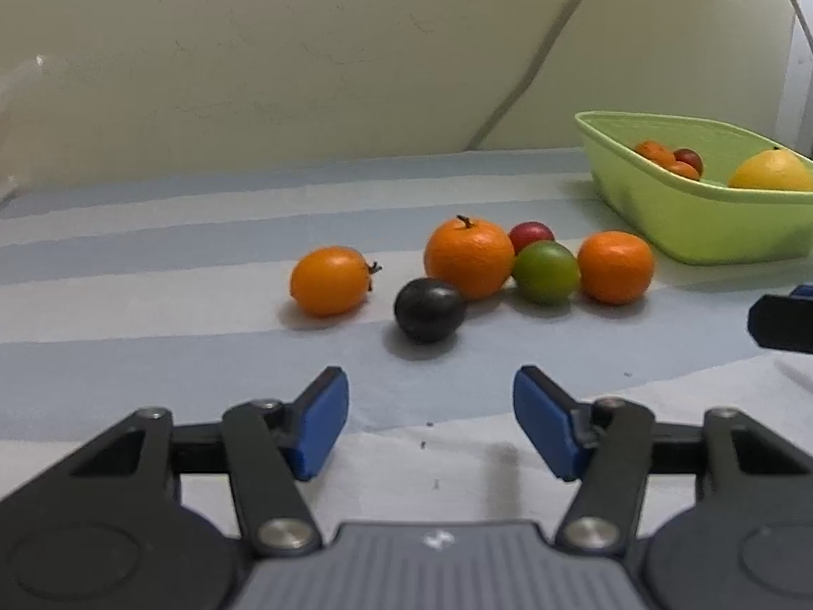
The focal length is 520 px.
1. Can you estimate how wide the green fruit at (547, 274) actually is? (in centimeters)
3.2 cm
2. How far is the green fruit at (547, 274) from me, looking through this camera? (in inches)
9.2 in from the camera.
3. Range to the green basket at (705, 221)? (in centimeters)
Depth: 25.7 cm.
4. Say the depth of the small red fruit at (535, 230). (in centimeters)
It's about 26.6 cm away.
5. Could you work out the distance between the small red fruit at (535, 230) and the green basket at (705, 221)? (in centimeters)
Roughly 9.6 cm.
